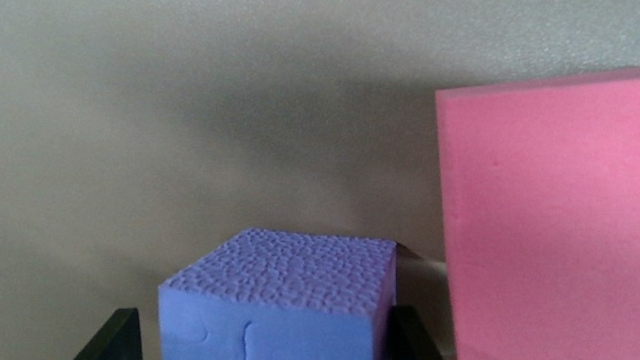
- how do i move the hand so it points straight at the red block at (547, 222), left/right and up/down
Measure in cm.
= right by 6.1, up by 5.5
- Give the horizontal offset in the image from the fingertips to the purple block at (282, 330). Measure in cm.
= right by 0.7
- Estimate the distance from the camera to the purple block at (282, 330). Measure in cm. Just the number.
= 10.8
